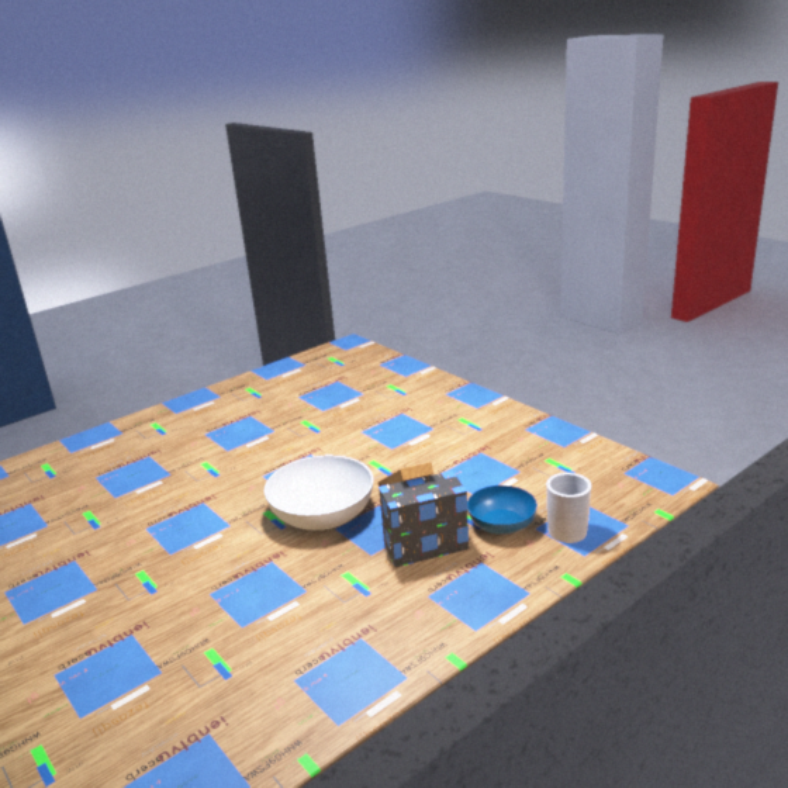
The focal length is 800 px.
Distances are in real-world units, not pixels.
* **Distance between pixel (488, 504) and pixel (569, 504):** 0.147 m
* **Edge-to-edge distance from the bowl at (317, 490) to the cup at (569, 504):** 0.254 m
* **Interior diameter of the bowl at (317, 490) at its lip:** 0.158 m
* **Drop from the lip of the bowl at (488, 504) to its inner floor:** 0.030 m
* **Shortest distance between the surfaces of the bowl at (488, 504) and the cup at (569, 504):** 0.015 m
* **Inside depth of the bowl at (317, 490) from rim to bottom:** 0.046 m
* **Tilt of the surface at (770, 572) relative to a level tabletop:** 90°
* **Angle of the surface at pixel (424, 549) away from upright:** 0°
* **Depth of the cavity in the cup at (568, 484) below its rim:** 0.073 m
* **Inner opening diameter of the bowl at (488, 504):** 0.097 m
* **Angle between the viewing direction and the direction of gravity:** 64°
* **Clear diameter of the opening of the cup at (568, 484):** 0.052 m
